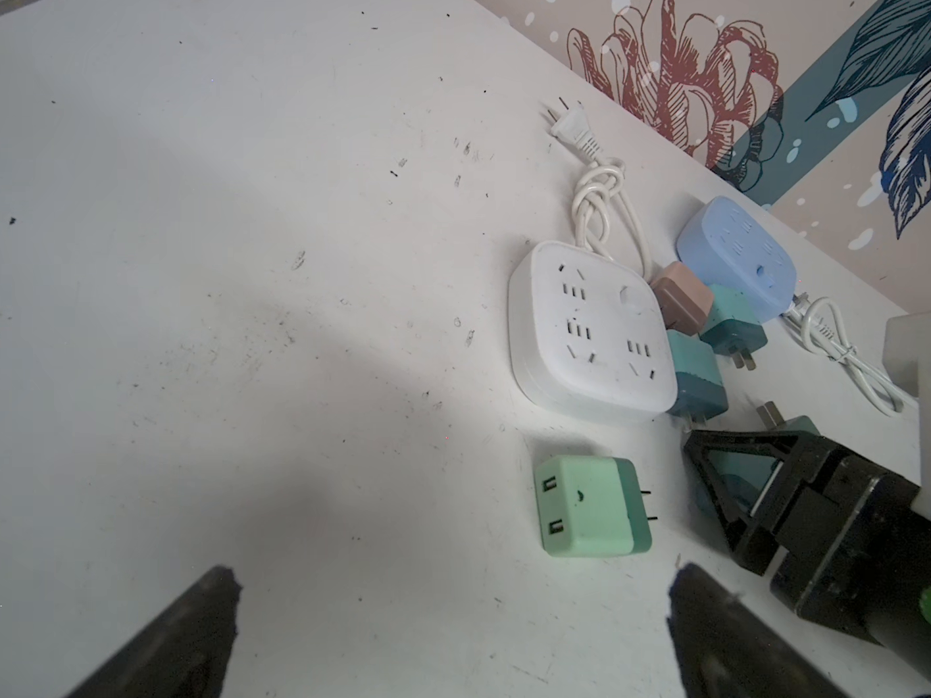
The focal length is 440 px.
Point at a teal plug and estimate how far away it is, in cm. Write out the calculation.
Pixel: (701, 393)
Endpoints: (696, 338), (698, 420)
Span in pixels = sqrt((698 - 696)^2 + (420 - 338)^2) = 82 px
True span ≈ 5.0 cm
Distance from the camera = focal length * true span / span in pixels = 440 * 5.0 / 82 = 26.8 cm
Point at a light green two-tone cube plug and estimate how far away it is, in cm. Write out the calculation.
Pixel: (592, 511)
Endpoints: (538, 512), (642, 499)
Span in pixels = sqrt((642 - 538)^2 + (512 - 499)^2) = 105 px
True span ≈ 5.0 cm
Distance from the camera = focal length * true span / span in pixels = 440 * 5.0 / 105 = 21.0 cm
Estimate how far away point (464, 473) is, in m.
0.212
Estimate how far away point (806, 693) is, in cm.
6.2
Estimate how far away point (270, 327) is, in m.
0.207
